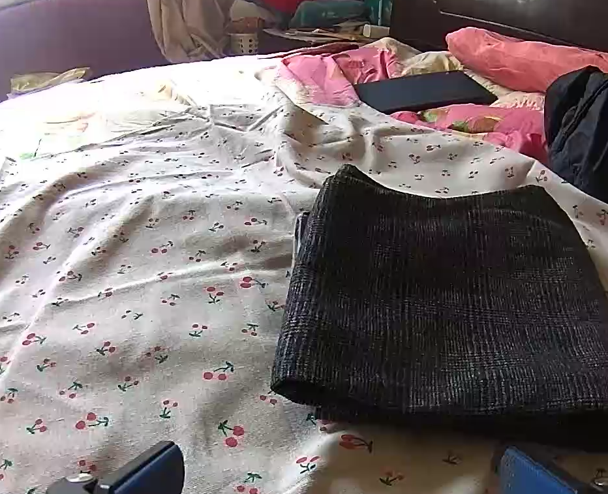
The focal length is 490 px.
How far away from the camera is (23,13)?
167.0 cm

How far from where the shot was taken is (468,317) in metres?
0.282

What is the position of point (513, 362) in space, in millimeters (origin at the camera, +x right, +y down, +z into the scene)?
(115, 61, 244)

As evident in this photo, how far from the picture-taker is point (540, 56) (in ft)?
1.880

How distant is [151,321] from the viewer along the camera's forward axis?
0.298 metres

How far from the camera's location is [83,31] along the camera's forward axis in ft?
5.851

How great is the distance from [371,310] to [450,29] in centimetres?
117.0

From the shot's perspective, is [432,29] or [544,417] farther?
[432,29]

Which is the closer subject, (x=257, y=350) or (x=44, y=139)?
(x=257, y=350)

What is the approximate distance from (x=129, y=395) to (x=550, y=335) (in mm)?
251

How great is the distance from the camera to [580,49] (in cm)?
52.5

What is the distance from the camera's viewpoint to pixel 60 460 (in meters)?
0.203

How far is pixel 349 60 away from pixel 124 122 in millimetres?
541

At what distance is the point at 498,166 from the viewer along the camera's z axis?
49.5 cm

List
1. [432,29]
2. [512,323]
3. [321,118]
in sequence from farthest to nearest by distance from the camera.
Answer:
[432,29] > [321,118] > [512,323]

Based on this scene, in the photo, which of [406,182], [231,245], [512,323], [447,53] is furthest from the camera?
[447,53]

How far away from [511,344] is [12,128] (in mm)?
858

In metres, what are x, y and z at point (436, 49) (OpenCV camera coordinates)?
(0.354, -0.566, 1.249)

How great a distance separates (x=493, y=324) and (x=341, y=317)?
9.6cm

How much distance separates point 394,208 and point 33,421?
0.890 feet

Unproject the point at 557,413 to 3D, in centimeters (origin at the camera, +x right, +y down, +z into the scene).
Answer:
(13.0, 8.1, 21.4)

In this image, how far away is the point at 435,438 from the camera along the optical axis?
23.6 centimetres

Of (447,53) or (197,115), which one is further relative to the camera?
(447,53)
